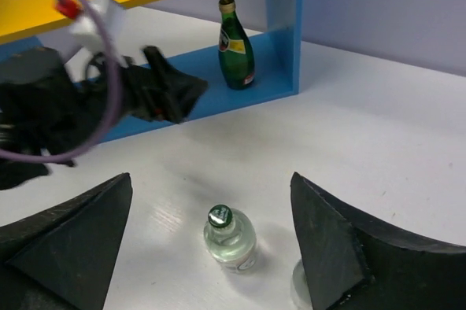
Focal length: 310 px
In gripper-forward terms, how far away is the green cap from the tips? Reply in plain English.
About 0.074 m, forward only.
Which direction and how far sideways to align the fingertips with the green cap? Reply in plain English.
Best guess: 0.004 m to the right.
